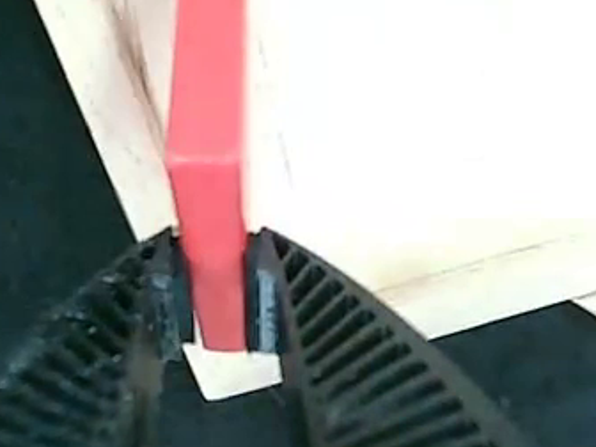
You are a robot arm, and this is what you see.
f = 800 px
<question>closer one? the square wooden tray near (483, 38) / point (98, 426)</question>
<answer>Point (98, 426)</answer>
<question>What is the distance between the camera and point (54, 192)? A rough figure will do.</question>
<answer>15 cm</answer>
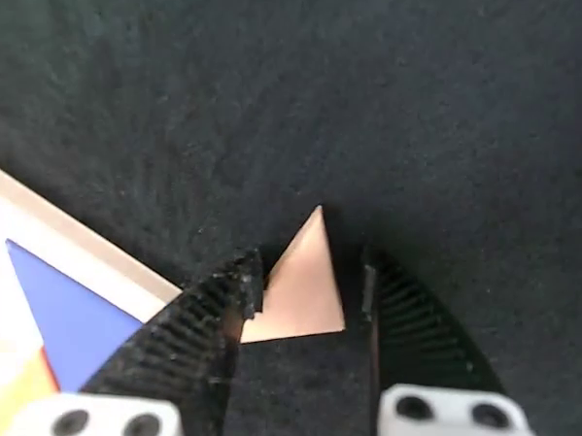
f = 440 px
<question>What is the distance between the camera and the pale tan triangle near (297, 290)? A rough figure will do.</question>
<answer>12 cm</answer>
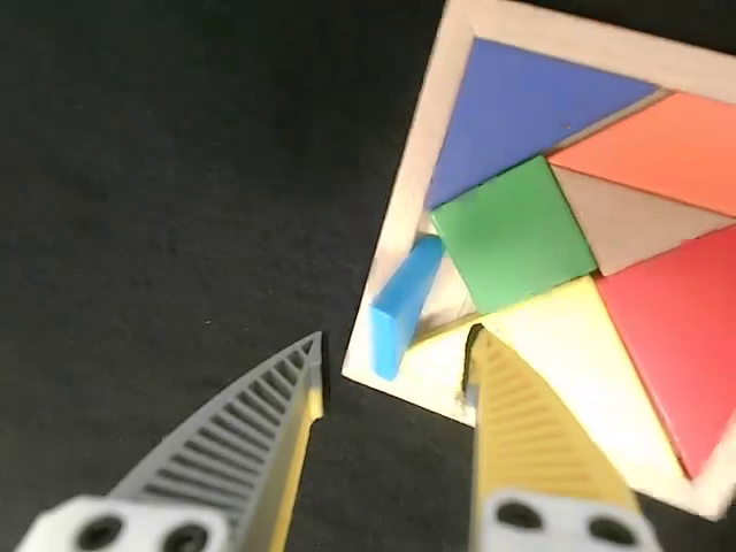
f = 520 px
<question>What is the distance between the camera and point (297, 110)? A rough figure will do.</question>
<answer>16 cm</answer>
